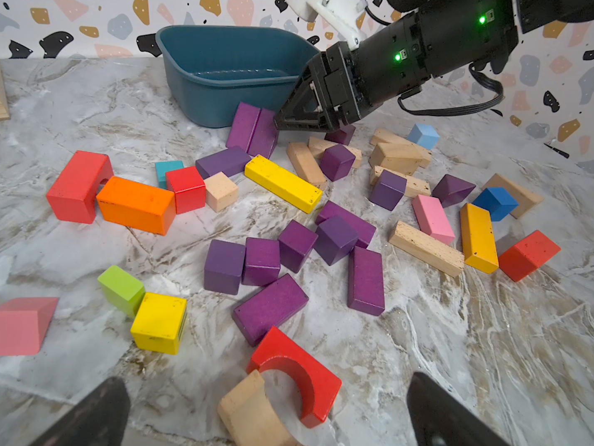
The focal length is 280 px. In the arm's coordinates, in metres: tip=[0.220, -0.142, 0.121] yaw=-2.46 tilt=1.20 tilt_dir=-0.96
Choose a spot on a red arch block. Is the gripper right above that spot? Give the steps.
Red arch block: pixel (279, 354)
Spot straight below the gripper: (238, 431)
Offset right in the picture ≈ 0.023 m
Offset up in the picture ≈ 0.038 m
Picture right, in the arm's axes = (cos(yaw), sin(yaw)) = (cos(-2.46), sin(-2.46)) = (-0.777, -0.630)
Picture up, in the arm's axes = (-sin(yaw), cos(yaw)) = (0.630, -0.777)
Move = offset right · picture right + offset up · picture up = 0.023 · (-0.777, -0.630) + 0.038 · (0.630, -0.777) = (0.006, -0.044) m
Target = tip + move = (0.220, -0.142) + (0.006, -0.044) = (0.226, -0.186) m
Distance to move = √(0.006² + (-0.044)²) = 0.044 m
Lined up (within 0.02 m)? 0.044 ≥ 0.02, so no
